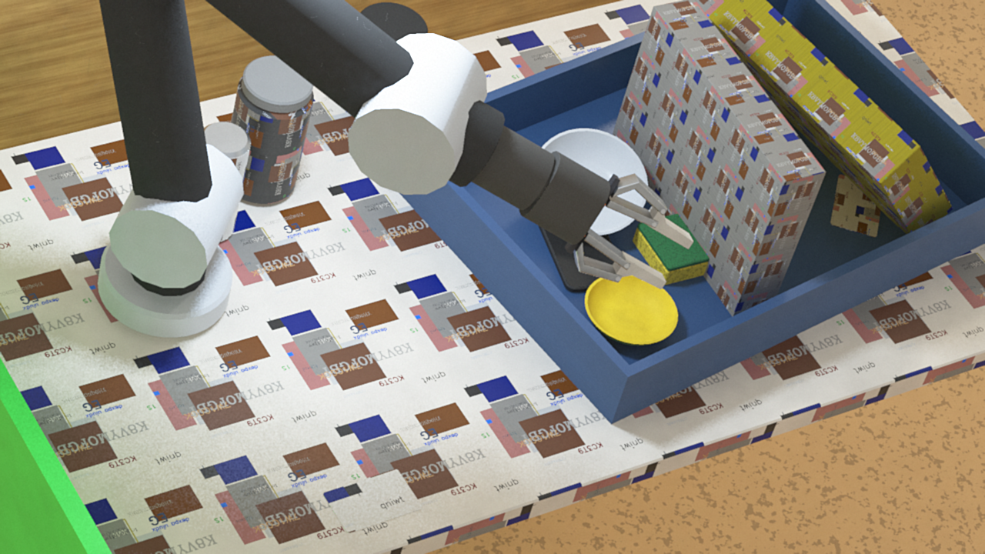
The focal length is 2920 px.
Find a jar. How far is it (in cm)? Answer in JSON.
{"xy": [272, 127], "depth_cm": 304.2}
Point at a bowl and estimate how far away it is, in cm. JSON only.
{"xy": [631, 311], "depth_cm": 312.4}
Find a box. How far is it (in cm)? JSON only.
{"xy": [718, 153], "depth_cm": 310.6}
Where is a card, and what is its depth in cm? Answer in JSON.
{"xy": [372, 501], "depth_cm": 288.1}
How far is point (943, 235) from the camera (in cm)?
322.6
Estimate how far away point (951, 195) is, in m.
3.361
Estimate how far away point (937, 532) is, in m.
4.039
